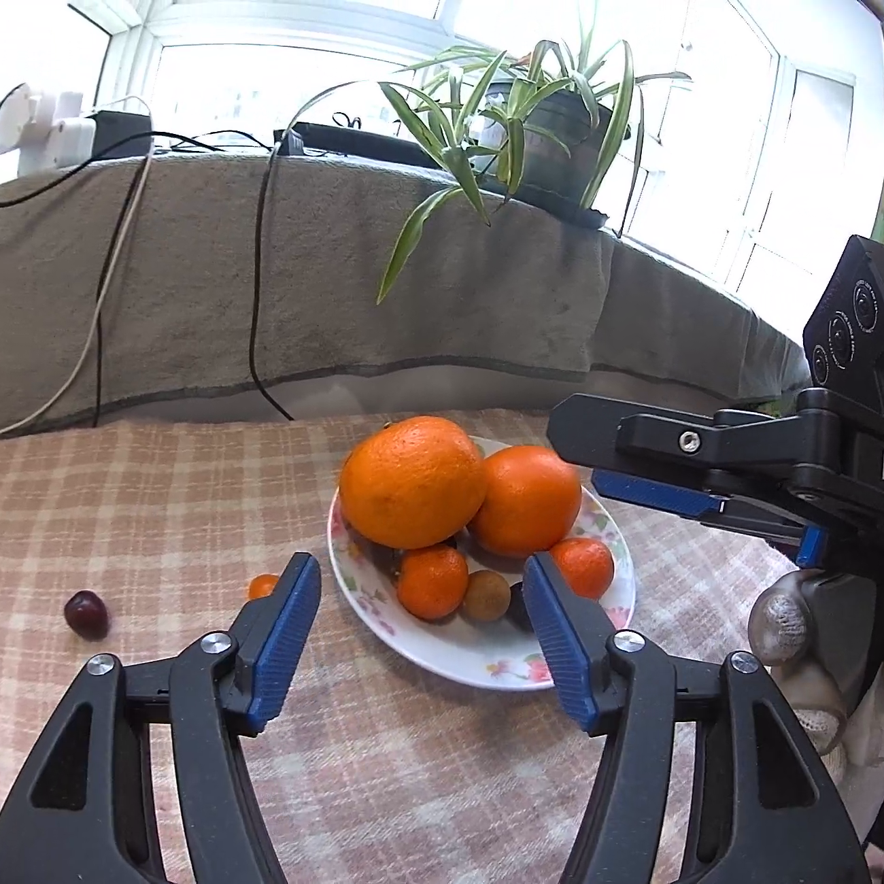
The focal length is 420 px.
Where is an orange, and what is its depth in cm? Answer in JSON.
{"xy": [530, 508], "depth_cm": 21.3}
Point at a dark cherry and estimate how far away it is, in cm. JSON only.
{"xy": [84, 612], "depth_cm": 14.0}
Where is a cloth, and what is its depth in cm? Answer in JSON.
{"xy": [390, 772], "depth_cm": 13.9}
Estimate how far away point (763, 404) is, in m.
0.611
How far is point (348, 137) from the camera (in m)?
0.287
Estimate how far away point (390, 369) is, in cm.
35.0
